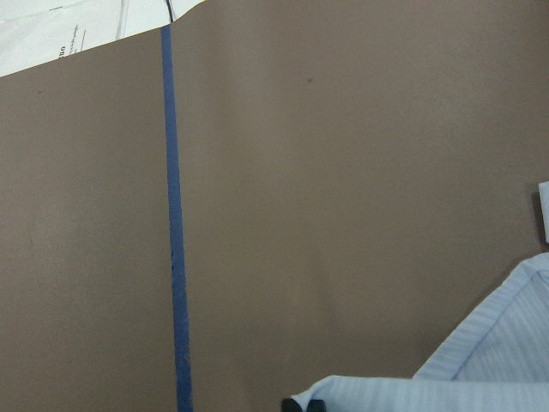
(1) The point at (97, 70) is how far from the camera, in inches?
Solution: ~15.1 inches.
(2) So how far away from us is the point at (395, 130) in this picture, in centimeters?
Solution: ~28.9 centimeters.
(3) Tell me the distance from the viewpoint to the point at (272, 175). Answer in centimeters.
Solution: ~29.5 centimeters.
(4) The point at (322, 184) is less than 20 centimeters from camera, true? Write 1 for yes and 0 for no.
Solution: 0
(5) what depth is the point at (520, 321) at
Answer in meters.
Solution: ~0.221 meters.
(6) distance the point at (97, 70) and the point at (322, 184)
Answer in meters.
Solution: ~0.256 meters.
